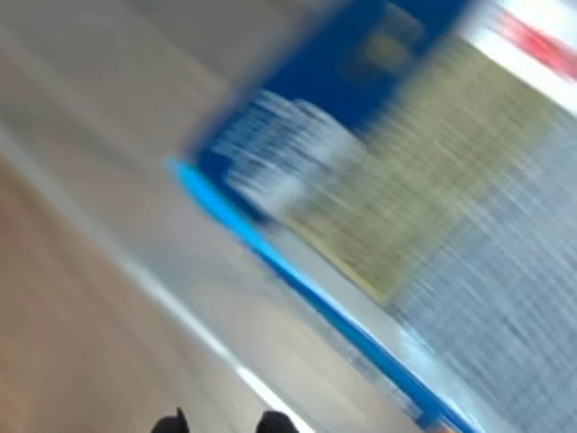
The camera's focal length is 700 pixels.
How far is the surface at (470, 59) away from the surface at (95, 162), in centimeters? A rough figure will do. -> Estimated: 17 cm.
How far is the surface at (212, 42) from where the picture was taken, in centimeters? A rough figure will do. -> Approximately 24 cm.
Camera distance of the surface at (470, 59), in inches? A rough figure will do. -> It's about 6 in away.
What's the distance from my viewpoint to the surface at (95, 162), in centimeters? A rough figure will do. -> Looks like 28 cm.
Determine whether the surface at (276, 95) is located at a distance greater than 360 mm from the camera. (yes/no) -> no
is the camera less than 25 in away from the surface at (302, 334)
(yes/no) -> yes
